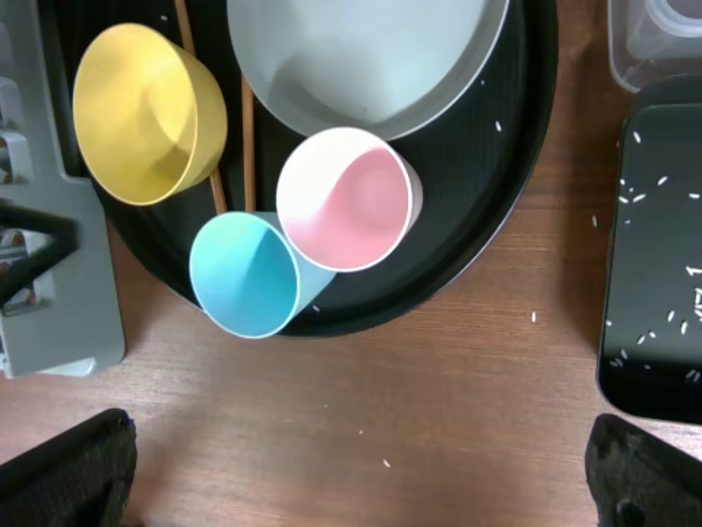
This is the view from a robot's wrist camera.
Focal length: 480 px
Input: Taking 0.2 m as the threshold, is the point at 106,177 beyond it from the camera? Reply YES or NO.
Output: YES.
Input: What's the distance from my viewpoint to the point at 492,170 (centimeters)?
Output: 30.5 cm.
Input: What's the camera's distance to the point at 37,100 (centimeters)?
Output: 36.6 cm.
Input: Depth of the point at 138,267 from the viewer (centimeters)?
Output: 42.2 cm.
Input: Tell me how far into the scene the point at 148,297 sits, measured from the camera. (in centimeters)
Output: 42.3 cm.
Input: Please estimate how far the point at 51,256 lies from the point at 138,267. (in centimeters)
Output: 20.5 cm.
